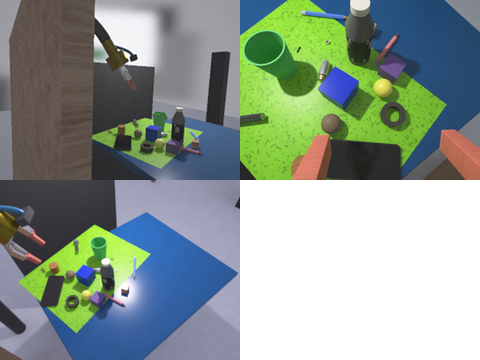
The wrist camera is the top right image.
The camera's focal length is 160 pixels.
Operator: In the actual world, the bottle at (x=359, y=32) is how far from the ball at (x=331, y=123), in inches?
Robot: Close to 6.7 inches.
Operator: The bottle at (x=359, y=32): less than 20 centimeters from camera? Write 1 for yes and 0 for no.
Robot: 0
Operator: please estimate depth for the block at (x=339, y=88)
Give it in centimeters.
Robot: Depth: 30.5 centimeters.
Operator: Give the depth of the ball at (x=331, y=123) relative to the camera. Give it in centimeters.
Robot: 30.1 centimeters or so.
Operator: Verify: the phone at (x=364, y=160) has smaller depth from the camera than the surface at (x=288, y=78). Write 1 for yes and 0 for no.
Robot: 1
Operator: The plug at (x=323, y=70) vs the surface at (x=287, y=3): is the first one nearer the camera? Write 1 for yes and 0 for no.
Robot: 1
